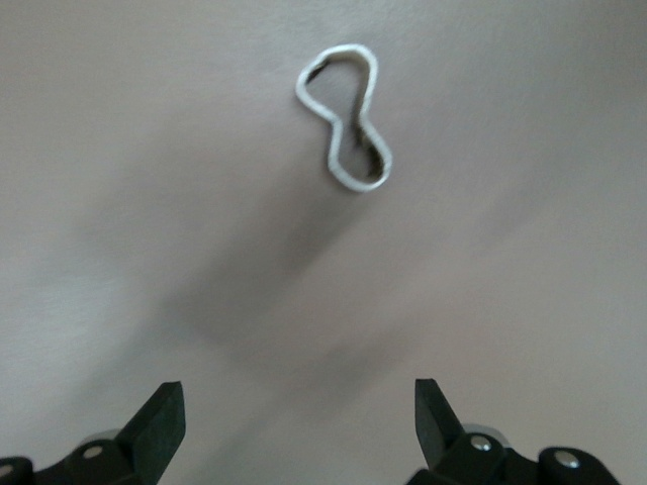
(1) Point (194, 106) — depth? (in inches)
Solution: Roughly 7.1 inches.
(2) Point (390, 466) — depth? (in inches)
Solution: Roughly 10.1 inches.
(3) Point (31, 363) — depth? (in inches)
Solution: Roughly 8.4 inches.
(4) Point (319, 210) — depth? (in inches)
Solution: Roughly 7.9 inches.
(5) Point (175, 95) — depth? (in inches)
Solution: Roughly 7.0 inches.
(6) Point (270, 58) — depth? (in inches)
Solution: Roughly 7.0 inches.
